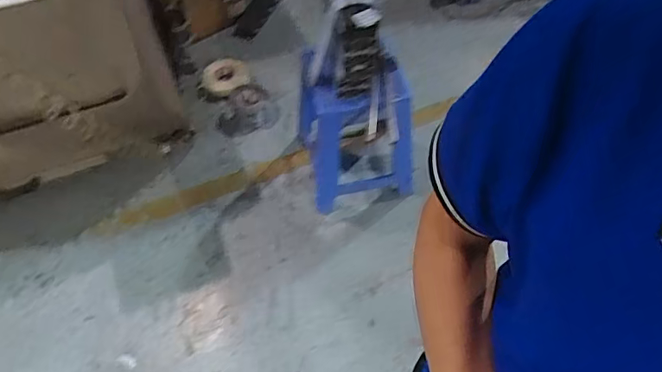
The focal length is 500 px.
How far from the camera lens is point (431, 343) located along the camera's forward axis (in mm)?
445

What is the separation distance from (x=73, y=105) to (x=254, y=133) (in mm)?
653

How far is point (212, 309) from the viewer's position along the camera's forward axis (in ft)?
5.196

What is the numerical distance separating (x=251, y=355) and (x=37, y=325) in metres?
0.670

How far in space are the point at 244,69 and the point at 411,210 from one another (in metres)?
0.971

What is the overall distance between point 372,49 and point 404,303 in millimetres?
740

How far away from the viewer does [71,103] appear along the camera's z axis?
151.0cm

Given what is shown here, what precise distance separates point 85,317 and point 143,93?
0.731m

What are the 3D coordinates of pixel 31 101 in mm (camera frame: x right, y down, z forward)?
(-857, -241, 1443)

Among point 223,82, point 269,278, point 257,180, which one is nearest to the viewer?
point 269,278

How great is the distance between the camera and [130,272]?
5.389 feet

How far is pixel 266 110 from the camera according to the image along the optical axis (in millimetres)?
1937

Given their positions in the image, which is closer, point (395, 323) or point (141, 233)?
point (395, 323)

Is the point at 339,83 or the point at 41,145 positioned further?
the point at 41,145

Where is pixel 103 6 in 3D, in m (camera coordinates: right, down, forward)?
(-0.580, -0.456, 1.283)

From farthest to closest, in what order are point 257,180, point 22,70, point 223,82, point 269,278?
point 223,82
point 257,180
point 269,278
point 22,70

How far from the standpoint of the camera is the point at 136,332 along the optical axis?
1541 mm

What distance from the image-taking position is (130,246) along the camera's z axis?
1.697m

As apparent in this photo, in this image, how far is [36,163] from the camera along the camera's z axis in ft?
5.471

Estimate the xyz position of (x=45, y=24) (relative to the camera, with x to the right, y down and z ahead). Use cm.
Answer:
(-64.0, -36.1, 113.0)

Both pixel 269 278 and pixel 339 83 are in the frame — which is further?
pixel 269 278

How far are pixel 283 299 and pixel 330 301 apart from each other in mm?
149

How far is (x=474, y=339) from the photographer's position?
0.443 metres
